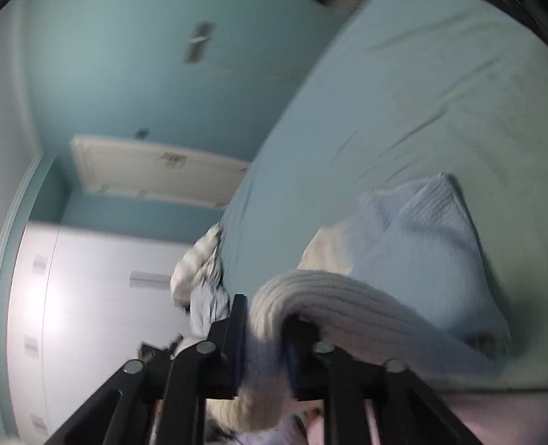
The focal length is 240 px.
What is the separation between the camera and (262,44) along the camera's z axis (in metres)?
1.163

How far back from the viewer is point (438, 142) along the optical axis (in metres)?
0.304

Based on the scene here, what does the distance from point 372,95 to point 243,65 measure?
1187mm

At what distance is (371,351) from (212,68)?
1673 millimetres

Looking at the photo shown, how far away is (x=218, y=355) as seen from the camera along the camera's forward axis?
76mm

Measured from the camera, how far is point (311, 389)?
6.4cm

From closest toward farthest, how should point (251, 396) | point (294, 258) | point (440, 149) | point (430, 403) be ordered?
1. point (430, 403)
2. point (251, 396)
3. point (440, 149)
4. point (294, 258)

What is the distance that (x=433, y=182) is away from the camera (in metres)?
0.293

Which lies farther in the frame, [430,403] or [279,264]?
[279,264]

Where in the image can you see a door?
(154, 170)

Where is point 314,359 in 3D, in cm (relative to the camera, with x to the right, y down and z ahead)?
(1.5, 4.9, 7.5)

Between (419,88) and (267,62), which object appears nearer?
(419,88)

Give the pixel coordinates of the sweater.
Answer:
(426, 250)

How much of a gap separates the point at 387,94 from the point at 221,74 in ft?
4.279

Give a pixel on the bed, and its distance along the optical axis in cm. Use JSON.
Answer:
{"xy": [433, 97], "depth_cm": 31.1}

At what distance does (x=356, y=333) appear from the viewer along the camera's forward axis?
4.58 inches

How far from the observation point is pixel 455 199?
0.258 meters

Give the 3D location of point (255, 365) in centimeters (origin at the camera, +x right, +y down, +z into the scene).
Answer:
(-0.7, 5.9, 8.5)

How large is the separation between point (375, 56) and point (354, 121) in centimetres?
20.6

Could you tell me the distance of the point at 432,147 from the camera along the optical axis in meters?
0.315
